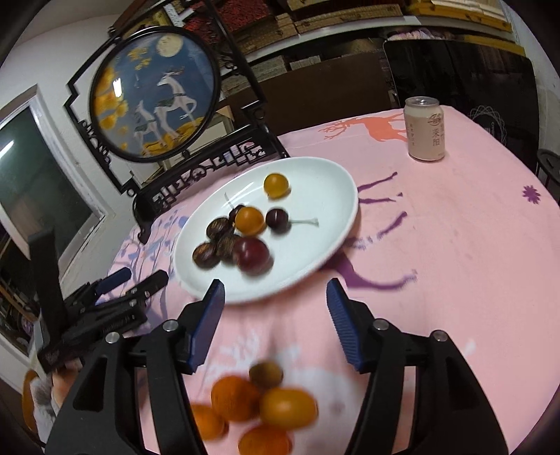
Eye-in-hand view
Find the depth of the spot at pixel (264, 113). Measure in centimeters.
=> ~39.7 centimeters.
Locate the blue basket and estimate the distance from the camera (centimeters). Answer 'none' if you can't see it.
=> none
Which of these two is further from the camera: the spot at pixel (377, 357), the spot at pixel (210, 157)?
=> The spot at pixel (210, 157).
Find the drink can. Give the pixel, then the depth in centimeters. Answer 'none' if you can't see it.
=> (424, 130), 22.5 centimeters
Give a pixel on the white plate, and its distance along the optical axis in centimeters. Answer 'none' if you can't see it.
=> (315, 182), 30.3 centimeters
